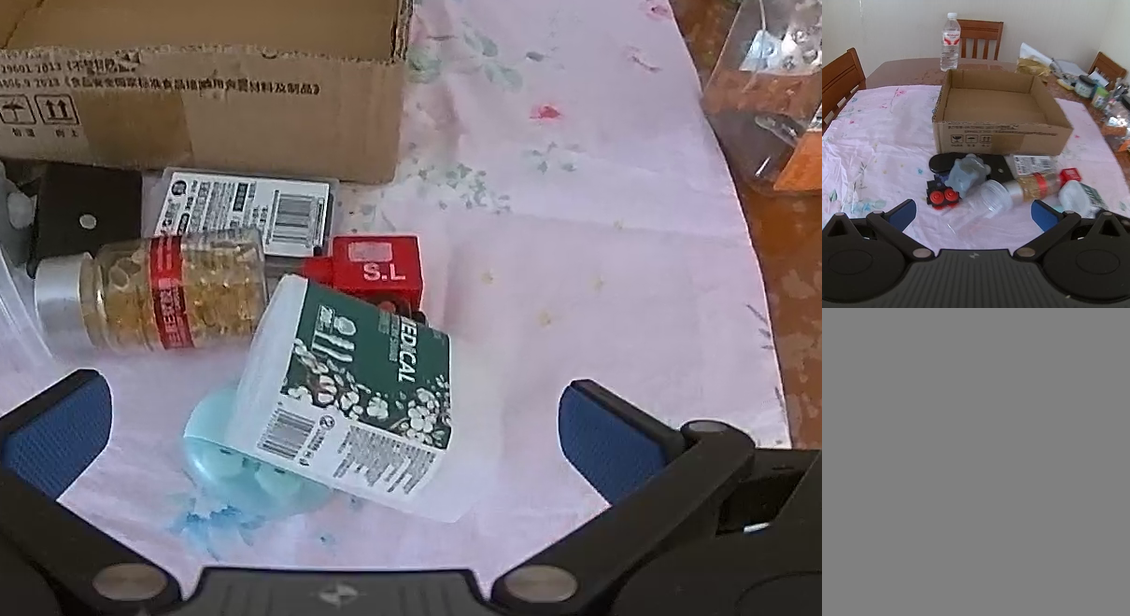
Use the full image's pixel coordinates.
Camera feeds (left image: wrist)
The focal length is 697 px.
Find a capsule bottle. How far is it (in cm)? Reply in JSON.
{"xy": [155, 294], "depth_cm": 25.6}
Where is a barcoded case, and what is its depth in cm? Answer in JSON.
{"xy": [247, 206], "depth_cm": 32.6}
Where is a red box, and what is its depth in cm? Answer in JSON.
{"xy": [373, 264], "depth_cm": 28.4}
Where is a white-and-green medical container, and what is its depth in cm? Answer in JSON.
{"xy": [361, 401], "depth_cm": 20.4}
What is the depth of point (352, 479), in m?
0.21
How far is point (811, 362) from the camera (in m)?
0.28
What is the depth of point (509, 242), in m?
0.33
